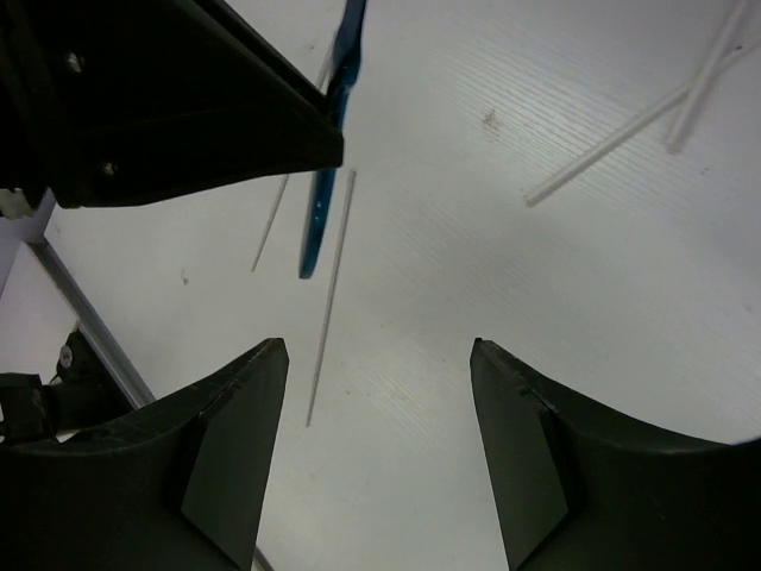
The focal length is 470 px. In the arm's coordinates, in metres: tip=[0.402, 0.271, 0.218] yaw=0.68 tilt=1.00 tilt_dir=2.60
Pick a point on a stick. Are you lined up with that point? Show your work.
Stick: at (352, 173)
Where the gripper would land if lowered straight down: (521, 325)
Offset right in the image: about -0.140 m
Offset up in the image: about 0.130 m
Image right, in the arm's axes = (cos(yaw), sin(yaw)) = (cos(0.68), sin(0.68)) = (0.778, 0.629)
Image up, in the arm's axes = (-sin(yaw), cos(yaw)) = (-0.629, 0.778)
Move = offset right * image right + offset up * image up = -0.140 * (0.778, 0.629) + 0.130 * (-0.629, 0.778) = (-0.191, 0.013) m
Goal = tip + move = (0.402, 0.271) + (-0.191, 0.013) = (0.211, 0.284) m
Length of the move = sqrt((-0.191)^2 + 0.013^2) = 0.191 m
Lined up (within 0.02 m)? 0.191 >= 0.02, so no
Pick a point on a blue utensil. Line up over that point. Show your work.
Blue utensil: at (347, 46)
Where the gripper would land if lowered straight down: (521, 325)
Offset right in the image: about -0.001 m
Offset up in the image: about 0.092 m
Image right, in the arm's axes = (cos(yaw), sin(yaw)) = (cos(0.68), sin(0.68)) = (0.778, 0.629)
Image up, in the arm's axes = (-sin(yaw), cos(yaw)) = (-0.629, 0.778)
Move = offset right * image right + offset up * image up = -0.001 * (0.778, 0.629) + 0.092 * (-0.629, 0.778) = (-0.059, 0.071) m
Goal = tip + move = (0.402, 0.271) + (-0.059, 0.071) = (0.343, 0.342) m
Length of the move = sqrt((-0.059)^2 + 0.071^2) = 0.092 m
Lined up to begin with (within 0.02 m)? 0.092 >= 0.02, so no
